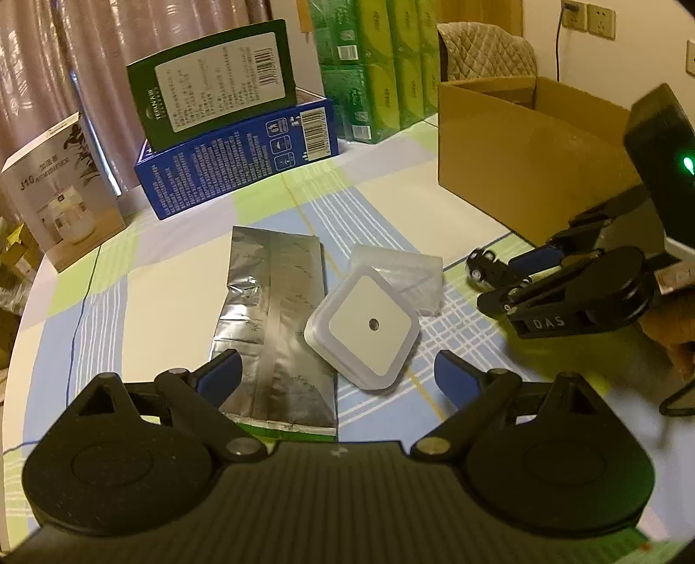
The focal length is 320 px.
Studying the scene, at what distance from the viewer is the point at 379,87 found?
434 mm

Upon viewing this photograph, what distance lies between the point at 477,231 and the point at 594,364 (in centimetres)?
17.6

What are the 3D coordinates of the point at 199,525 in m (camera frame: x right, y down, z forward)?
(-0.022, 0.040, 0.037)

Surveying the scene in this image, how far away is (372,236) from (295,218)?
9.2 cm

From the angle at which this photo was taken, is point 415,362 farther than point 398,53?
No

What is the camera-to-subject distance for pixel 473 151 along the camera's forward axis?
295 millimetres

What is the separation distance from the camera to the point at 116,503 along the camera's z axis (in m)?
0.036

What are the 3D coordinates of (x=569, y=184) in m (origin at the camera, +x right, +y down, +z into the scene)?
(0.188, -0.074, 0.209)

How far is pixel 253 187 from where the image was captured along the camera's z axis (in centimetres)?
41.5

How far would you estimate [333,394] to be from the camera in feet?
0.648

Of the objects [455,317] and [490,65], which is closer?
[455,317]

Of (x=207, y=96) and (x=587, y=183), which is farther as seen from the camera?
(x=207, y=96)

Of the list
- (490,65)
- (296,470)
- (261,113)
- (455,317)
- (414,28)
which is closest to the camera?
(296,470)

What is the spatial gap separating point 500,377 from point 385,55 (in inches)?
19.32

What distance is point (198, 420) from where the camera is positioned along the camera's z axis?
0.068m

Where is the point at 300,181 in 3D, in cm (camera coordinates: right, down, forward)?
(-5.0, -12.2, 40.9)

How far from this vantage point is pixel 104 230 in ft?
1.219

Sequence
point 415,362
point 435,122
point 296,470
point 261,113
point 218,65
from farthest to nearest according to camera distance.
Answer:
point 435,122
point 261,113
point 218,65
point 415,362
point 296,470

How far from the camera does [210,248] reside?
334 millimetres

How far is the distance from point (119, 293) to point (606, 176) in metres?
0.468

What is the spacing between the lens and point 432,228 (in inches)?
12.44

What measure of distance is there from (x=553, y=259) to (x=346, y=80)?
387 mm

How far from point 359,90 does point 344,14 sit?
0.403ft
